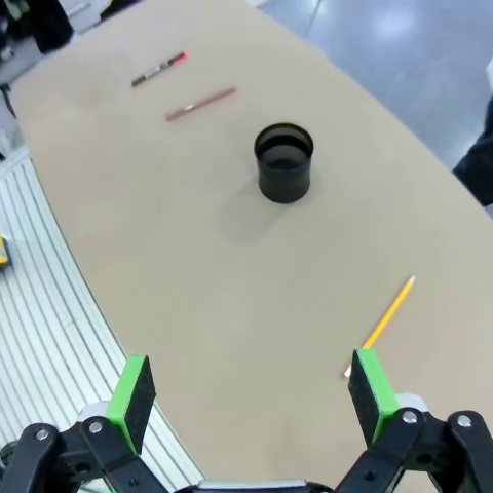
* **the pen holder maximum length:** 120 mm
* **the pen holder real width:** 71 mm
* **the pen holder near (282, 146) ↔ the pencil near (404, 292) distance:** 283 mm
